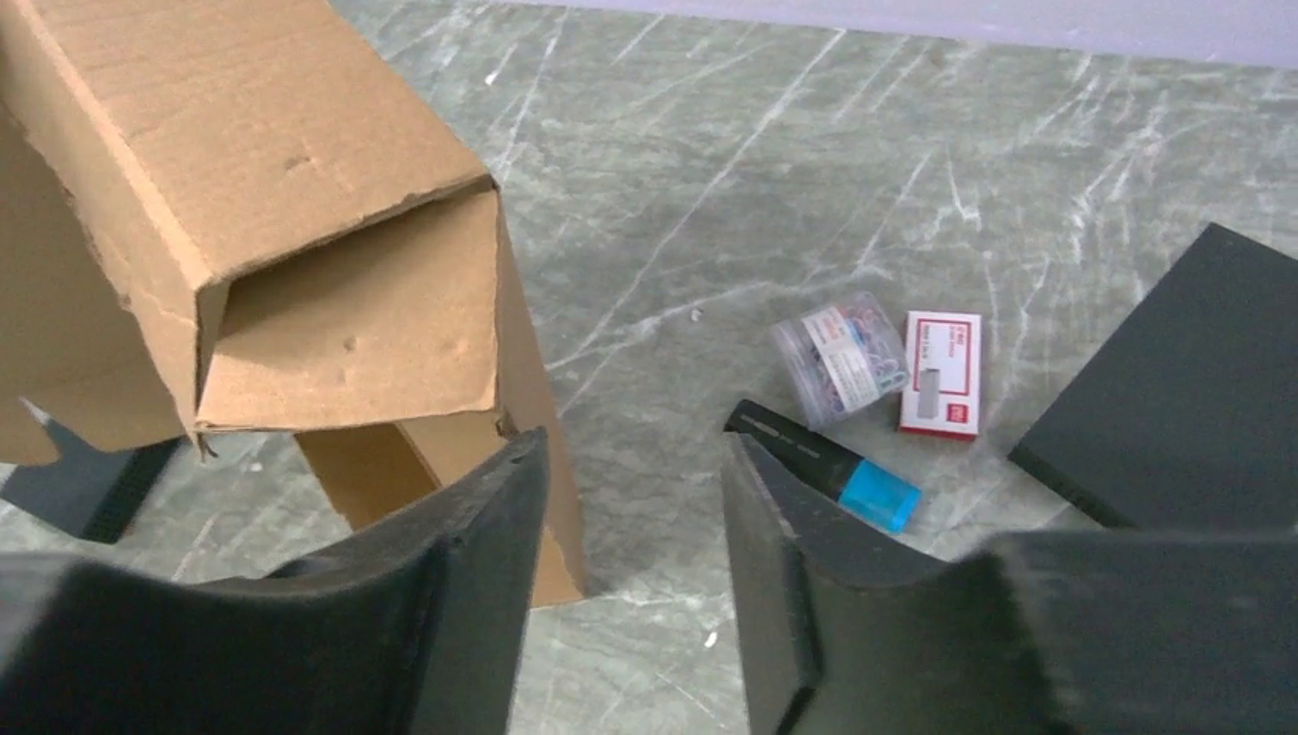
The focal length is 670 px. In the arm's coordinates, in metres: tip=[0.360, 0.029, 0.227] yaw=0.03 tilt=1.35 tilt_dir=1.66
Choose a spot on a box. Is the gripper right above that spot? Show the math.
Box: pixel (943, 336)
Spot straight below the gripper: (756, 591)
Offset right in the image ≈ 0.111 m
Offset up in the image ≈ 0.125 m
Image right, in the arm's axes = (cos(yaw), sin(yaw)) = (cos(0.03), sin(0.03)) = (1.000, 0.030)
Image up, in the arm's axes = (-sin(yaw), cos(yaw)) = (-0.030, 1.000)
Move = offset right × image right + offset up × image up = 0.111 × (1.000, 0.030) + 0.125 × (-0.030, 1.000) = (0.107, 0.128) m
Target = tip + move = (0.360, 0.029) + (0.107, 0.128) = (0.467, 0.157) m
Distance to move = √(0.107² + 0.128²) = 0.167 m
Lined up (within 0.02 m)? 0.167 ≥ 0.02, so no
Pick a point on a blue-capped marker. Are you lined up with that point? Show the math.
Blue-capped marker: pixel (876, 496)
Spot straight below the gripper: (756, 591)
Offset right in the image ≈ 0.064 m
Offset up in the image ≈ 0.040 m
Image right, in the arm's axes = (cos(yaw), sin(yaw)) = (cos(0.03), sin(0.03)) = (1.000, 0.030)
Image up, in the arm's axes = (-sin(yaw), cos(yaw)) = (-0.030, 1.000)
Move = offset right × image right + offset up × image up = 0.064 × (1.000, 0.030) + 0.040 × (-0.030, 1.000) = (0.063, 0.042) m
Target = tip + move = (0.360, 0.029) + (0.063, 0.042) = (0.423, 0.071) m
Distance to move = √(0.063² + 0.042²) = 0.076 m
Lined up (within 0.02 m)? 0.076 ≥ 0.02, so no
